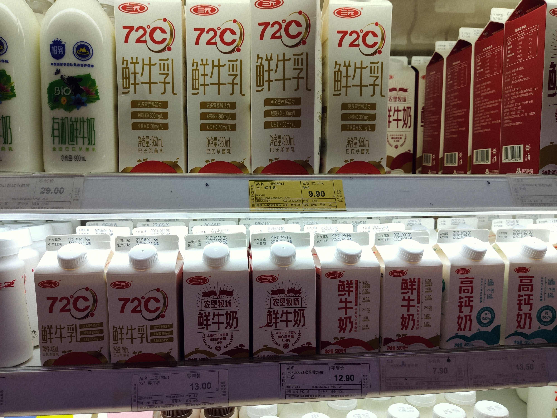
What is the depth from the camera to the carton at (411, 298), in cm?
52.2
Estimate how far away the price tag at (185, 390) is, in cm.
44.5
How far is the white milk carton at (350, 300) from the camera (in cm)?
51.2
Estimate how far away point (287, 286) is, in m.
0.466
